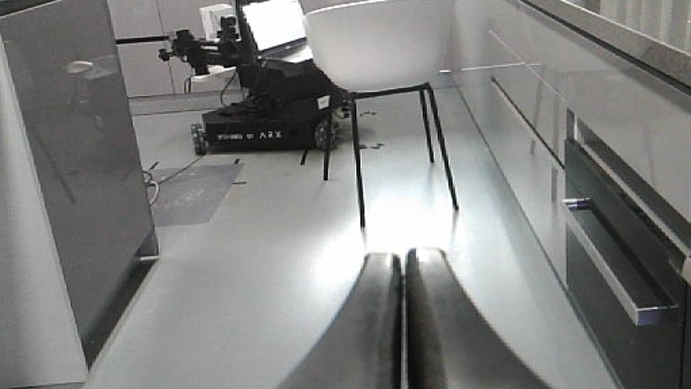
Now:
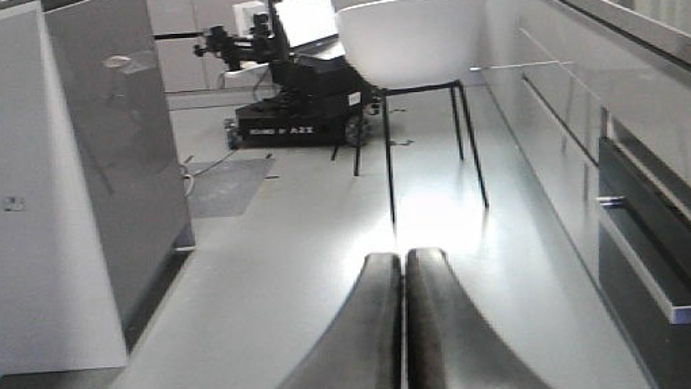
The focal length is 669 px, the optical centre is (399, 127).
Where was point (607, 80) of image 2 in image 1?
[573, 82]
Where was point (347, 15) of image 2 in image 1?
[315, 18]
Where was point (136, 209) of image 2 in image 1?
[97, 217]
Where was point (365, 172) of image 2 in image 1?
[334, 176]
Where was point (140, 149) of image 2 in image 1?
[101, 156]
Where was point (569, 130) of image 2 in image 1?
[537, 132]
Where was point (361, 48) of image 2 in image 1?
[329, 51]
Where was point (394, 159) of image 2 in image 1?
[364, 162]
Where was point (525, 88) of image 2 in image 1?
[493, 90]
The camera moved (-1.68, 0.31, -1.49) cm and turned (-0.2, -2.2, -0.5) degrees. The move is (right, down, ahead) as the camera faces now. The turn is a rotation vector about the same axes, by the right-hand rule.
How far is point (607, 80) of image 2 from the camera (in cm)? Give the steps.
In image 1: (573, 82)
Lens distortion: small
With the camera's turn undone = (573, 82) rotated by (0.2, 2.2, 0.5) degrees = (601, 81)
Disparity in x = 601 − 607 = -6 px, too small to triangulate
Depth ≈ 145.4 cm
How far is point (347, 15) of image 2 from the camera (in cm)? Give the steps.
In image 1: (315, 18)
Lens distortion: small
With the camera's turn undone = (315, 18) rotated by (0.2, 2.2, 0.5) degrees = (342, 15)
Disparity in x = 342 − 347 = -5 px, too small to triangulate
Depth ≈ 236.2 cm
